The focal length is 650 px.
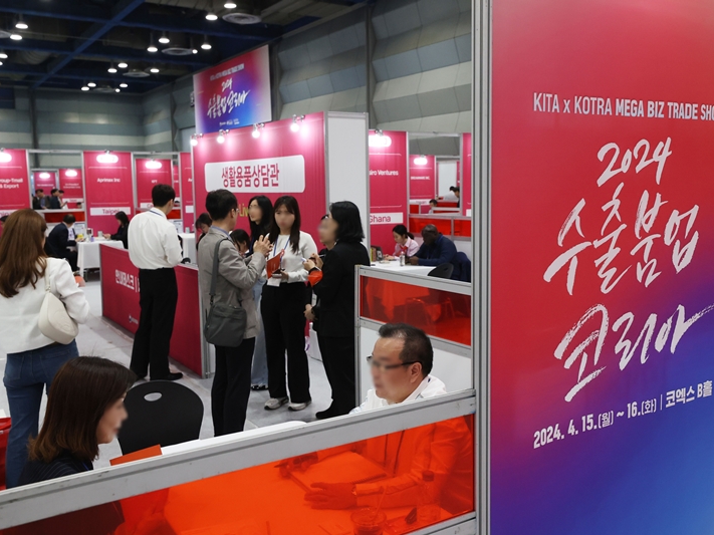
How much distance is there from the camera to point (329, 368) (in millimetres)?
3998

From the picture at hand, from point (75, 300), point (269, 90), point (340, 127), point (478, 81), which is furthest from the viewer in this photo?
point (269, 90)

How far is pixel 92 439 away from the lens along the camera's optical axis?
1.61 meters

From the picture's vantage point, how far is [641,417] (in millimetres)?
1899

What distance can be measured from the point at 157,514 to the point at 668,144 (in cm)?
164

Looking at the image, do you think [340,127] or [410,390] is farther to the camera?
[340,127]

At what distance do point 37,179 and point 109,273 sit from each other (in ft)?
48.0

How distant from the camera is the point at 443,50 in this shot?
35.8 ft

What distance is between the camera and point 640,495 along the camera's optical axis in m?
1.93

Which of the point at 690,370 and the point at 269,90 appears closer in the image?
the point at 690,370

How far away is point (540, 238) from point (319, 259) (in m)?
2.27

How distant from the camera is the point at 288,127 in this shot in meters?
6.42

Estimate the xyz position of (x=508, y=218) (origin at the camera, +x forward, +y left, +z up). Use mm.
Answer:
(1582, -372, 121)

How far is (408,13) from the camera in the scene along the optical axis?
448 inches

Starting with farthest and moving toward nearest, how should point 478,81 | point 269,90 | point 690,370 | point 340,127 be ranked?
1. point 269,90
2. point 340,127
3. point 690,370
4. point 478,81

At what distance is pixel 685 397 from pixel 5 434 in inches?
115

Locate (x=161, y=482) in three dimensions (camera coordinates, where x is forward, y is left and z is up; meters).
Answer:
(1.22, 0.37, -0.40)

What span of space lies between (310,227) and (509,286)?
4.62 meters

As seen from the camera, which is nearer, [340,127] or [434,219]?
[340,127]

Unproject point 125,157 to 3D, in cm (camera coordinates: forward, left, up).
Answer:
(1223, 437, 208)

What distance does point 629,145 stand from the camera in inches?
69.9

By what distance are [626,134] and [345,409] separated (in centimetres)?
267

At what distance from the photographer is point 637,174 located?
5.87 feet
